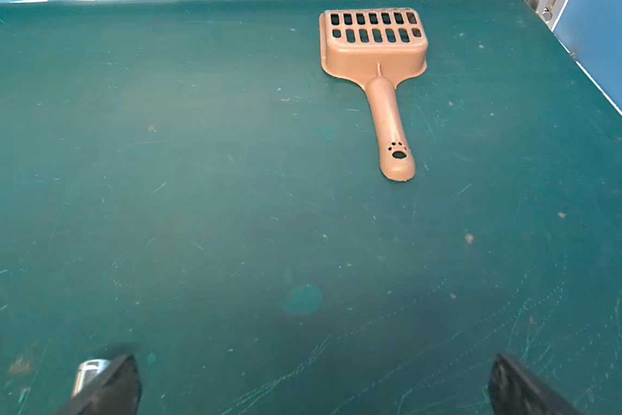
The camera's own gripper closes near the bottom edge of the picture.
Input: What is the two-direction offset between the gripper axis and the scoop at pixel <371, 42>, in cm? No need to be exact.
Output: right by 5 and up by 5
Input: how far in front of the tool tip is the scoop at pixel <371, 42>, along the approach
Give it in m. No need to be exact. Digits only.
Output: 0.25
